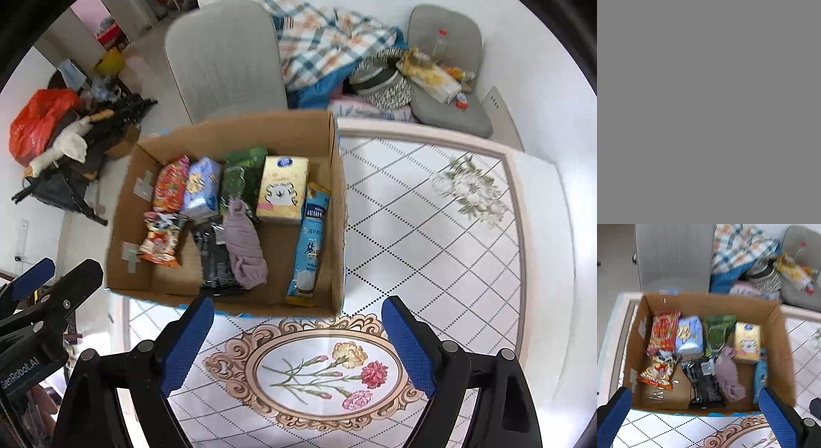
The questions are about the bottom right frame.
The breadth of the blue tissue pack at pixel (689,334) is about 6.6 cm.
Based on the photo, the length of the blue tissue pack at pixel (689,334) is estimated at 10.1 cm.
From where the picture was taken, the open cardboard box at pixel (786,346) is about 30.9 cm away.
When the red snack bag at pixel (664,333) and the grey chair at pixel (672,248) are compared by camera distance, the farther is the grey chair.
